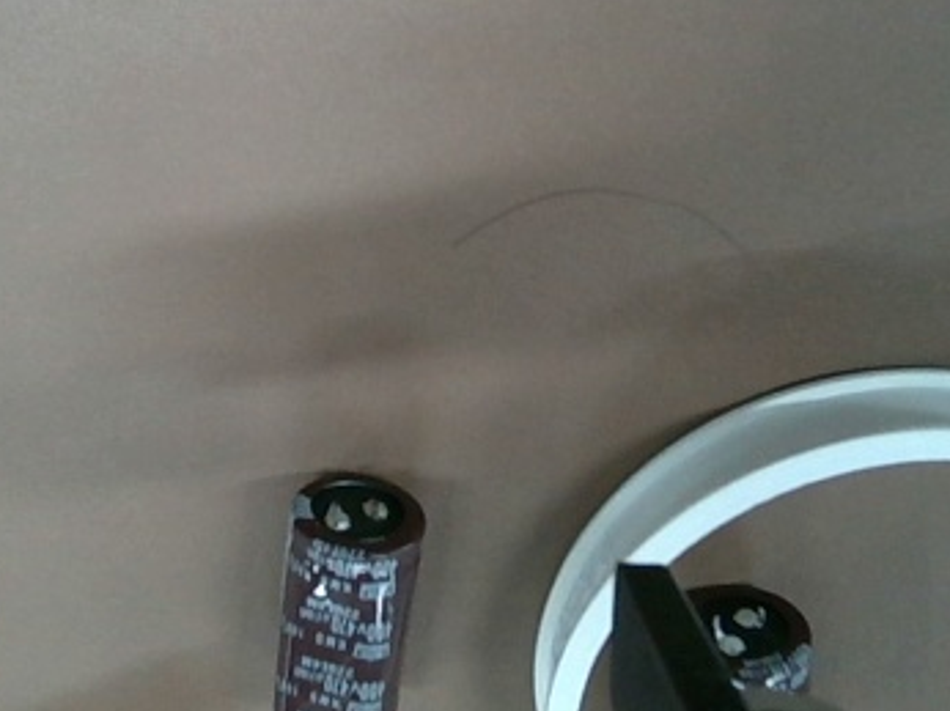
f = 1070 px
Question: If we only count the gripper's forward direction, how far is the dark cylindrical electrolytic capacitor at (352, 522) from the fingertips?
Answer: I'd say 0.066 m.

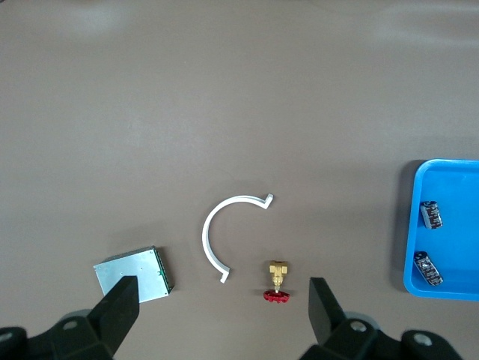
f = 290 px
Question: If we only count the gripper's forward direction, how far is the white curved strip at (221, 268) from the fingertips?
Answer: I'd say 0.398 m.

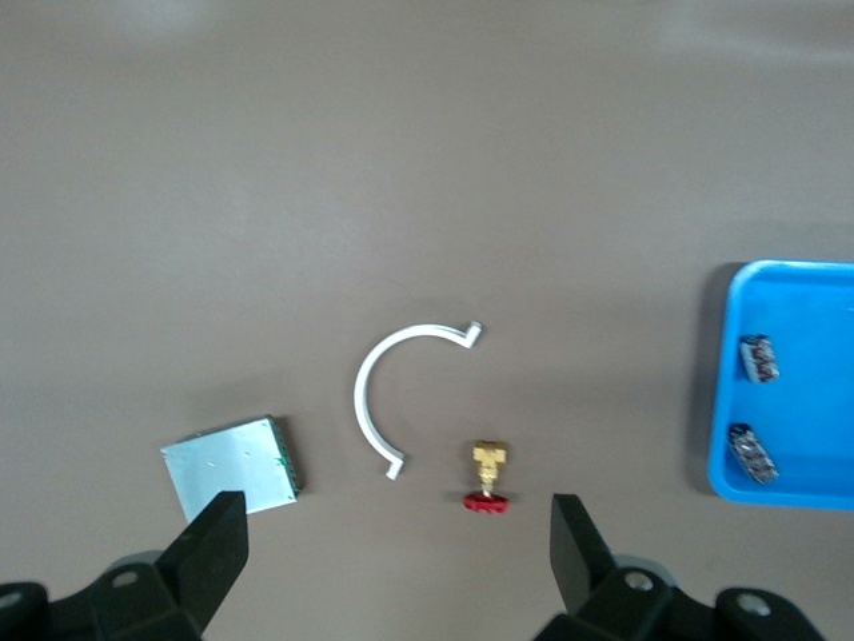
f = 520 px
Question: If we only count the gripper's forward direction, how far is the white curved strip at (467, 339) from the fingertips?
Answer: I'd say 0.394 m.

